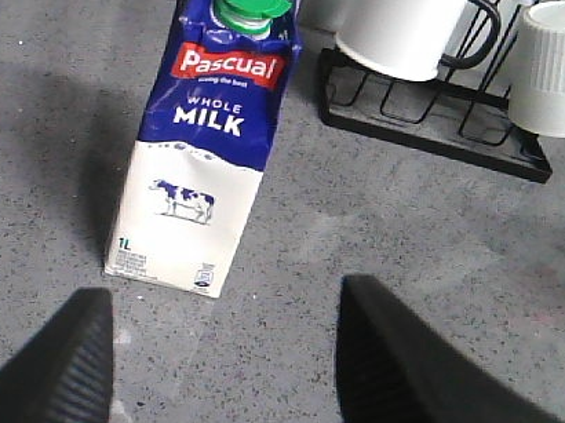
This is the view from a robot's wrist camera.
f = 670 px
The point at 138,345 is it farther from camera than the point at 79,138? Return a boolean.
false

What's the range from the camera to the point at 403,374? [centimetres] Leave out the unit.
8.8

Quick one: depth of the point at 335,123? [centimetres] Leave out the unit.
62.7

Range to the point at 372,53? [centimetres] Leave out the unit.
56.2

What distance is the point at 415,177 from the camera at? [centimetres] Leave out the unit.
60.9

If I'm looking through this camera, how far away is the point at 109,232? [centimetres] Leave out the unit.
44.3

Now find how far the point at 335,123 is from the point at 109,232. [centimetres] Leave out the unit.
26.4

